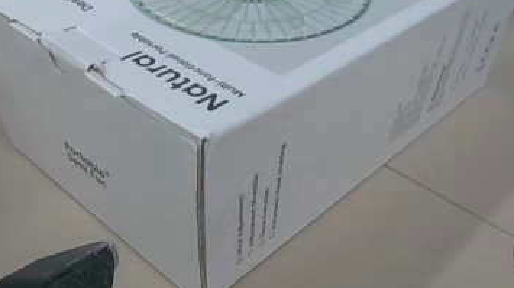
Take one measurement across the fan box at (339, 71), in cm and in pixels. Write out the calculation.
Real span ≈ 27.2 cm
Opposite edges: (33, 159), (506, 24)
Apparent span = √((506 − 33)² + (159 − 24)²) = 492 px
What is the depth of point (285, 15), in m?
0.24
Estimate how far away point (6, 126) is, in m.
0.29
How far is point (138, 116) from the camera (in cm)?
19.1
